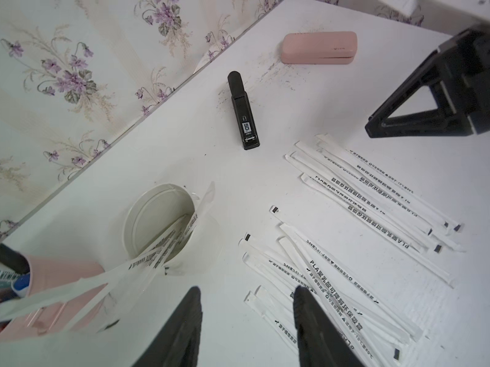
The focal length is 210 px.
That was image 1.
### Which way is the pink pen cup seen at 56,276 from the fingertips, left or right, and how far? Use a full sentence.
Seen from the wrist camera, the pink pen cup seen at 56,276 is offset from the fingertips by 251 millimetres to the left.

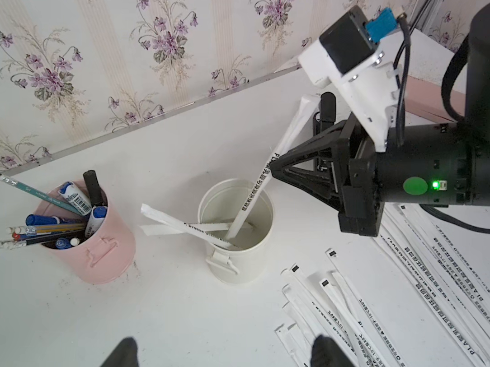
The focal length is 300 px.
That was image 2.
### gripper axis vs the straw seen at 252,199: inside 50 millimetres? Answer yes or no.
No.

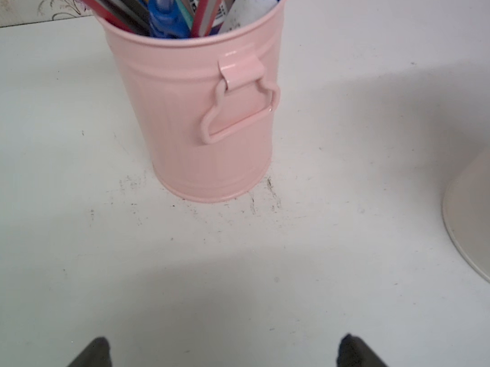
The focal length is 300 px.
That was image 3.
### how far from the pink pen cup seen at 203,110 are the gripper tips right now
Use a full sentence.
The distance from the fingertips to the pink pen cup seen at 203,110 is 94 millimetres.

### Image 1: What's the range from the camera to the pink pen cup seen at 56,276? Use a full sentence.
The range from the camera to the pink pen cup seen at 56,276 is 265 millimetres.

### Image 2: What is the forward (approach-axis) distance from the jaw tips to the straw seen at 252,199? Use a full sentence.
The gripper's remaining advance to be level with the straw seen at 252,199 is 253 millimetres.

